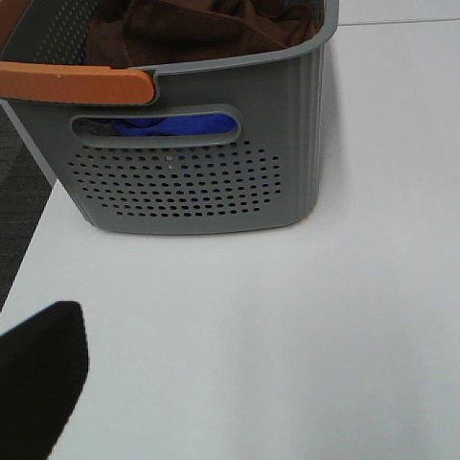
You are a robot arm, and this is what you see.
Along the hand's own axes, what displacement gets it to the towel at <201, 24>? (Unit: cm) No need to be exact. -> 7cm left, 8cm up and 39cm forward
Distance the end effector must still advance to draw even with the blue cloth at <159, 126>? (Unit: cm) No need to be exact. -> about 25cm
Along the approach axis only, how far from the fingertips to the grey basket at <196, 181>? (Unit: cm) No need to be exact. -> about 27cm
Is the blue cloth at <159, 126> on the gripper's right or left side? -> left
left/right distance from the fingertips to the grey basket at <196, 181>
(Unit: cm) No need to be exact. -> 6cm left
